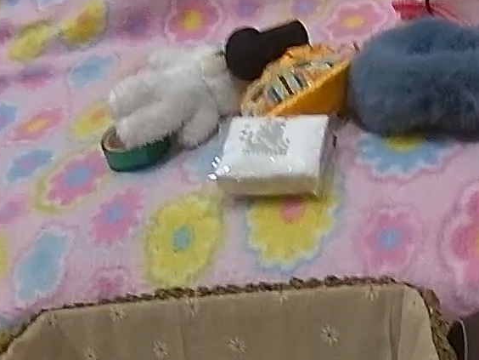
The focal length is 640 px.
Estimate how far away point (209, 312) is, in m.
0.335
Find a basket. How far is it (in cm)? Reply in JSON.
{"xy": [239, 331], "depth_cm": 33.3}
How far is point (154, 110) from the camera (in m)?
0.411
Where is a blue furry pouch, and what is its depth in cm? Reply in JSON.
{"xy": [435, 80], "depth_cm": 34.3}
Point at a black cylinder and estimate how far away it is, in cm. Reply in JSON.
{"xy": [261, 46], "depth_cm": 40.7}
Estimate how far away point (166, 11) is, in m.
0.585
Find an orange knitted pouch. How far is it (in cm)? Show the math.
Pixel: (299, 80)
Opposite edges: (252, 82), (346, 78)
Apparent size = √((346 - 252)² + (82 - 78)²) = 94 px
Actual size ≈ 5.9 cm
Distance from the camera = focal length × actual size / apparent size = 640 × 5.9 / 94 = 40.2 cm
